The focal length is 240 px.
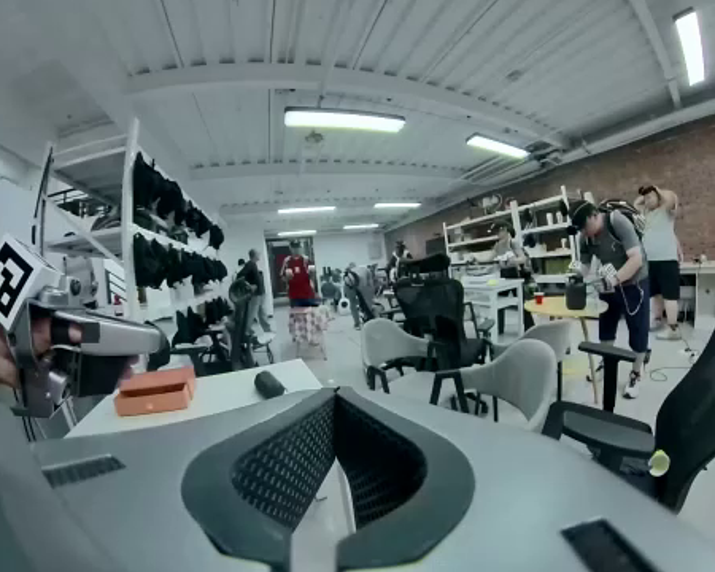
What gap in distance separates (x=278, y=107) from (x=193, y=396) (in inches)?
102.58

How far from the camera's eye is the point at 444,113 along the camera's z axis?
7.982 feet

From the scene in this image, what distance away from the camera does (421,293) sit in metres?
1.562

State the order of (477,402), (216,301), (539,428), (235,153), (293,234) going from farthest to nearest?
1. (293,234)
2. (235,153)
3. (216,301)
4. (477,402)
5. (539,428)

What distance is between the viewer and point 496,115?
2302 mm

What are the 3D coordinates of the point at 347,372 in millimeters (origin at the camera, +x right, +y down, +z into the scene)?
(-109, 959, 2597)

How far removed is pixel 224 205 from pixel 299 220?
155.4 cm

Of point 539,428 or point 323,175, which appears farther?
point 323,175

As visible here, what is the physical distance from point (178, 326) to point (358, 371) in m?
1.879

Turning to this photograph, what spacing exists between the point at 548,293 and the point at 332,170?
425.9 cm

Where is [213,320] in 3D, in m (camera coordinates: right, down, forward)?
(-1.285, 0.322, 1.955)

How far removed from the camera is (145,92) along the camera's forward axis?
1.126 metres

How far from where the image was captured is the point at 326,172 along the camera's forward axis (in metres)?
3.573

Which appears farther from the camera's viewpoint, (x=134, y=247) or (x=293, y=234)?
(x=293, y=234)

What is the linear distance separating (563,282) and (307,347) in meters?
4.219

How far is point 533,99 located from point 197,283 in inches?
164.07

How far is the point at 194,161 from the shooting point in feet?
8.758

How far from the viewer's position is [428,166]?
412.8cm

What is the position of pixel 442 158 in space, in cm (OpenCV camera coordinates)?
(150.7, -220.6, 376.9)

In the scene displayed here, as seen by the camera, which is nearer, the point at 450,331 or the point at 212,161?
the point at 450,331

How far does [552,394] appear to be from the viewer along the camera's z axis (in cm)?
61.2

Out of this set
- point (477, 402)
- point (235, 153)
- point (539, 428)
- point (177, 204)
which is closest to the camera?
point (539, 428)

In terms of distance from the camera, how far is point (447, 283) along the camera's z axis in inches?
55.33
